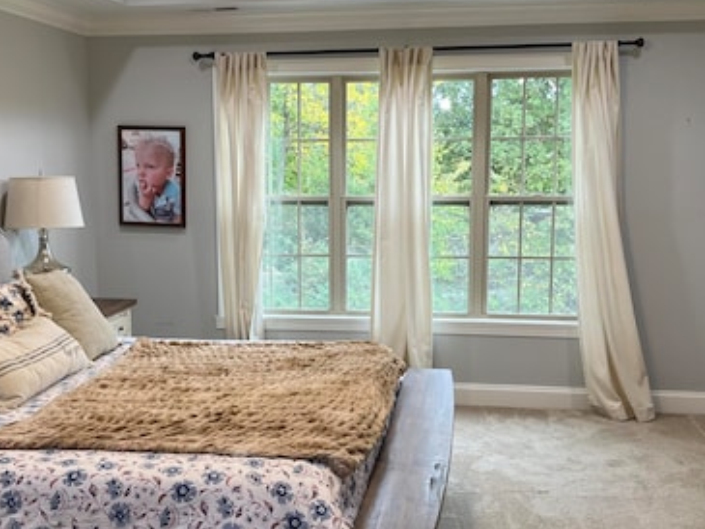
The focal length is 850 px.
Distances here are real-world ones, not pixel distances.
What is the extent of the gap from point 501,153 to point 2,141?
2.74 meters

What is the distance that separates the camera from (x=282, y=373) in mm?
3292

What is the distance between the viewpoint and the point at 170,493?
221 centimetres

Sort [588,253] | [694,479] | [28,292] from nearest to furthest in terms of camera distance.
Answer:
[28,292], [694,479], [588,253]

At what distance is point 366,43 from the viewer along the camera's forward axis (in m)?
4.95

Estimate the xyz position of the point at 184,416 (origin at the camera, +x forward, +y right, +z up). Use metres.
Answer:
(2.68, -0.54, -0.48)

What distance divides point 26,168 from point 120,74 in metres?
1.01

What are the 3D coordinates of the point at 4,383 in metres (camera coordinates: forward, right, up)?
(2.87, -1.19, -0.41)

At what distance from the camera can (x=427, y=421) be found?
10.2 ft

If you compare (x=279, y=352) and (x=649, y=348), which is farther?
(x=649, y=348)

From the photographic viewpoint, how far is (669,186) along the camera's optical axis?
4.85 m

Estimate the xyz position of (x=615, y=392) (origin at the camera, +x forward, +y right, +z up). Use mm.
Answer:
(4904, 1501, -738)

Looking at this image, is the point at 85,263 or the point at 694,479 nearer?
the point at 694,479

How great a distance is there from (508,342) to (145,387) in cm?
263

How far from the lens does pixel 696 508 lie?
364cm

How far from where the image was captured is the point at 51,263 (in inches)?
166

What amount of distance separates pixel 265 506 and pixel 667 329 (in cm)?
343

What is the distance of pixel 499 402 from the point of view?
5.09 meters

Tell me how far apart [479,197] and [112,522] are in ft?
10.9

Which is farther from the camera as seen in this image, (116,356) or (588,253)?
(588,253)

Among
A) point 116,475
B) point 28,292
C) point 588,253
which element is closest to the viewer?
point 116,475

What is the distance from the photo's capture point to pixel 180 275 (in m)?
5.26

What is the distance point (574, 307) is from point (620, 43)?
1.52 m
